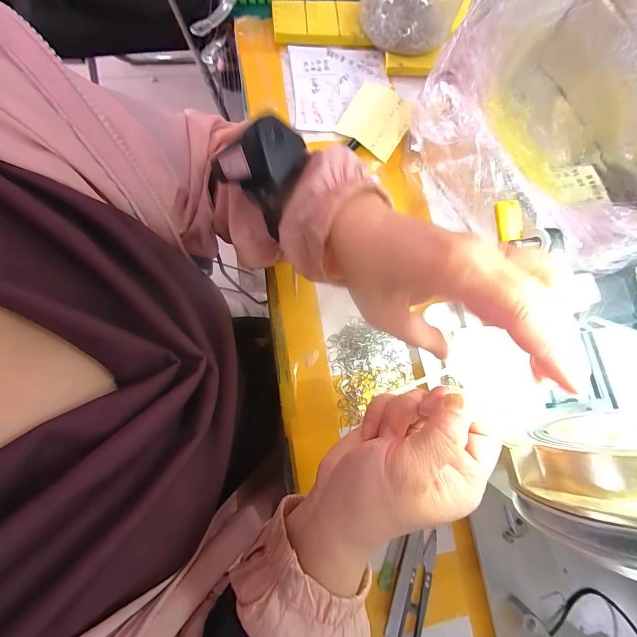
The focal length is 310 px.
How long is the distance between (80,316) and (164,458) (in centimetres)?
9.8

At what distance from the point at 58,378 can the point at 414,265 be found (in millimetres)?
201

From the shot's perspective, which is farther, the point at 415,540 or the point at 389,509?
the point at 415,540

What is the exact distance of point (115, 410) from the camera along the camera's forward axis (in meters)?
0.179

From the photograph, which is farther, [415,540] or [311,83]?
[311,83]

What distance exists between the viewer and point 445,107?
292mm

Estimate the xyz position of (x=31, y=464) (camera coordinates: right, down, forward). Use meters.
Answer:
(-0.140, 0.071, 0.150)

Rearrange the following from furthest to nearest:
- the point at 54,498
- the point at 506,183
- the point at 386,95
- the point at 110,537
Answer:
the point at 386,95
the point at 506,183
the point at 110,537
the point at 54,498

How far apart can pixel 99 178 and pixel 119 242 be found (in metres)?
0.042

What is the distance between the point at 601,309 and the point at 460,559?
0.807 ft

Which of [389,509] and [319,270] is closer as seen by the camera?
[389,509]

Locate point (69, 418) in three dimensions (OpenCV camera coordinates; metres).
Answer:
(-0.134, 0.054, 0.166)

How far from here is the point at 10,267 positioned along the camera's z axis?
152mm

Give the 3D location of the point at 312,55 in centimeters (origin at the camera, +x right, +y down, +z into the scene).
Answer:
(-0.8, -33.1, 38.8)

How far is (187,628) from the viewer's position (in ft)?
0.641

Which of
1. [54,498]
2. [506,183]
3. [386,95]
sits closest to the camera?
[54,498]

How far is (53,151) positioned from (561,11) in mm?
420

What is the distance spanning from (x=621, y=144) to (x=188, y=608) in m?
0.543

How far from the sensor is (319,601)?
0.159 metres

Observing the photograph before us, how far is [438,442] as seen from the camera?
0.485 ft

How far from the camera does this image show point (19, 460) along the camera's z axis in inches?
5.75

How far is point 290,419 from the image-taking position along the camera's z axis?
287 mm

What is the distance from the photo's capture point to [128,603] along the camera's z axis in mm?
183
